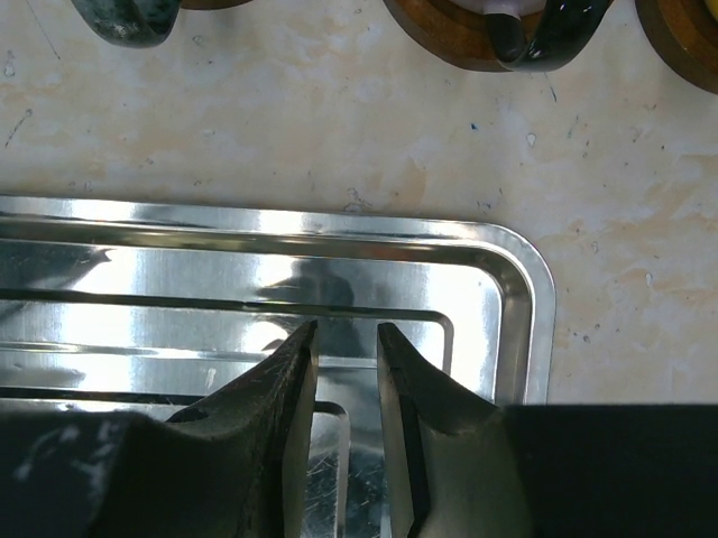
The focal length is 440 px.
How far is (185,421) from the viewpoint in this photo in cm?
6.8

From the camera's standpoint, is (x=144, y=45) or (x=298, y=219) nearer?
(x=144, y=45)

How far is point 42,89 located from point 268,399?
0.182 m

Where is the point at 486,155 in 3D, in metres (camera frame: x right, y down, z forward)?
(0.056, -0.051, 0.191)

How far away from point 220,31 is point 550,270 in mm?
176

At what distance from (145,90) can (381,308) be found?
0.137 meters

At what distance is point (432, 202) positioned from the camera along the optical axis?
19.2cm

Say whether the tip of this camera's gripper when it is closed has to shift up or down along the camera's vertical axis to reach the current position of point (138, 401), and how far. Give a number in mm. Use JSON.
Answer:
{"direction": "down", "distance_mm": 37}

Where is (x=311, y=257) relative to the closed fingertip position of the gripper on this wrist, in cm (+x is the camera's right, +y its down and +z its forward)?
(-1.7, -2.7, 4.2)

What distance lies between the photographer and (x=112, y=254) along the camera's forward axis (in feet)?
0.614

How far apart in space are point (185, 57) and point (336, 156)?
7.5cm

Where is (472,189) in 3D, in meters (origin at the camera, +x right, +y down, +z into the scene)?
(0.050, -0.036, 0.193)

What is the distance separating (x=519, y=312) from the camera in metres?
0.192

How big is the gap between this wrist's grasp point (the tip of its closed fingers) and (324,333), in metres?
0.048

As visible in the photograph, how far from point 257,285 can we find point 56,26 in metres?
0.135

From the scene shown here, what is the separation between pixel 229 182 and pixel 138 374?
94 mm

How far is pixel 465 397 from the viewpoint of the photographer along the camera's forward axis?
85 millimetres

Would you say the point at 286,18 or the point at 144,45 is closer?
the point at 144,45

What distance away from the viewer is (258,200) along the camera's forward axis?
0.189m

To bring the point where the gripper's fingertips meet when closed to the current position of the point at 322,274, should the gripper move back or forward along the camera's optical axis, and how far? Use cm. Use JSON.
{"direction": "forward", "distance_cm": 4.3}

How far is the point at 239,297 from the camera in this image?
0.192 m

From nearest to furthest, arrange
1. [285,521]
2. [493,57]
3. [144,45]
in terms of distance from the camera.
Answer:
1. [285,521]
2. [144,45]
3. [493,57]

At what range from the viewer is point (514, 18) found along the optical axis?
158 millimetres

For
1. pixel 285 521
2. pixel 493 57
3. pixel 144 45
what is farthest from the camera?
pixel 493 57

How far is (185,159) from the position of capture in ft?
0.612

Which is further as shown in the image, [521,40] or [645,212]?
[645,212]

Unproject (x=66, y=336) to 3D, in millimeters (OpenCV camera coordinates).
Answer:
(-127, 28, 190)
